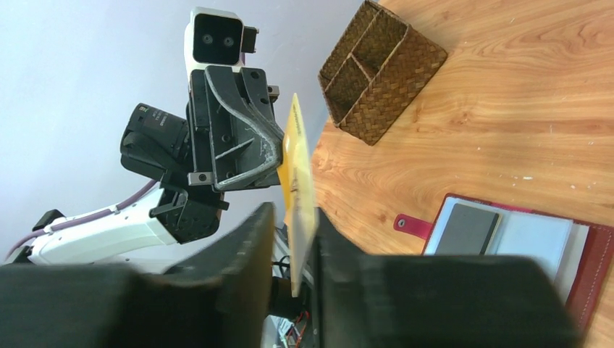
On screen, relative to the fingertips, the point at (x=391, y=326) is lower.
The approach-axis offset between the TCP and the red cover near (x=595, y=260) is 0.6 in.
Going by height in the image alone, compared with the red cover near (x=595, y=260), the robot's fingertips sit higher.
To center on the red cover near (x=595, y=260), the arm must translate right.
